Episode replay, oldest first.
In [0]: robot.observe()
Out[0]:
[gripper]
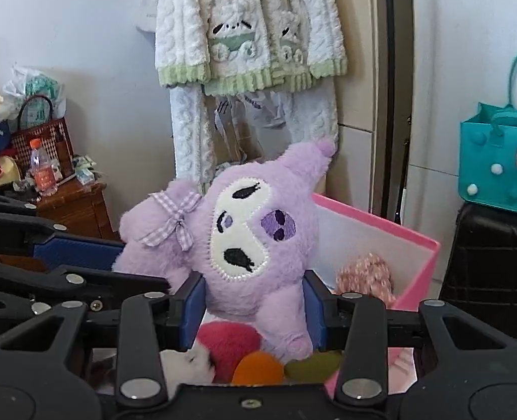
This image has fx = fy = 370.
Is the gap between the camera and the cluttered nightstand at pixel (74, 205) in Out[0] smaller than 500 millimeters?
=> No
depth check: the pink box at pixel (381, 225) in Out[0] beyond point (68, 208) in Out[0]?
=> No
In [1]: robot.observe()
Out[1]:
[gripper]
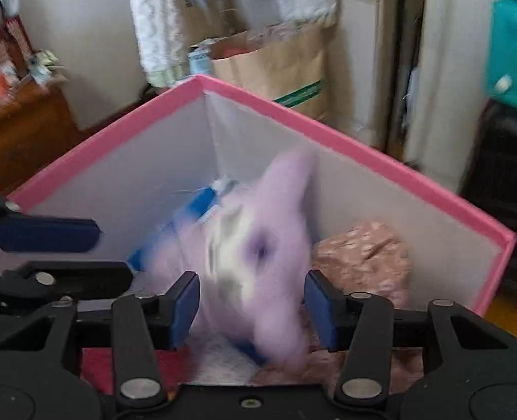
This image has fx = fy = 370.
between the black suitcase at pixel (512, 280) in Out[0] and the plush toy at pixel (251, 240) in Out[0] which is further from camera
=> The black suitcase
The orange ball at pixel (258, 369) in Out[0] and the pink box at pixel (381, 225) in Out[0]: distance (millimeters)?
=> 166 millimeters
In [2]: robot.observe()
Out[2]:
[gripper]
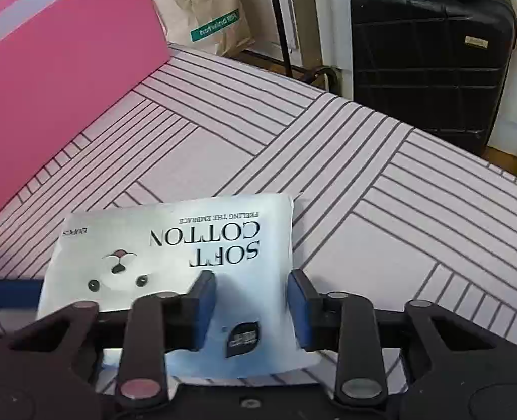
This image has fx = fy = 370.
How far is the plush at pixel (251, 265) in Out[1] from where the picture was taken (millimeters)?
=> 153 millimeters
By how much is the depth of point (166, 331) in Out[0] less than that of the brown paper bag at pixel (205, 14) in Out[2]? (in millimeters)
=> 956 millimeters
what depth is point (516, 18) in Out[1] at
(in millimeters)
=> 446 millimeters
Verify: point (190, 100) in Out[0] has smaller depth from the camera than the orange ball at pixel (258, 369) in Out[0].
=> No
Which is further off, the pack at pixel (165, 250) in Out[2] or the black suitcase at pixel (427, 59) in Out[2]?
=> The black suitcase
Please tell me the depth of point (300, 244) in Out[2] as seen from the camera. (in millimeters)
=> 194 millimeters
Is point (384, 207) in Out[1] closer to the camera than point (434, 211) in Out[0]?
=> Yes
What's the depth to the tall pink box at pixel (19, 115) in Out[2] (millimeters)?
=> 234 millimeters
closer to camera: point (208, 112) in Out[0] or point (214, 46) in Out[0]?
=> Point (214, 46) in Out[0]
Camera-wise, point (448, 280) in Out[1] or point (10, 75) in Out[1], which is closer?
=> Point (448, 280) in Out[1]
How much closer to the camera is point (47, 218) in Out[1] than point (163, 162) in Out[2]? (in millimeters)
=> 92 millimeters
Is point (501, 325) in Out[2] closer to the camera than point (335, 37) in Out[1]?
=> Yes
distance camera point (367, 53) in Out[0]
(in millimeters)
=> 1076 millimeters
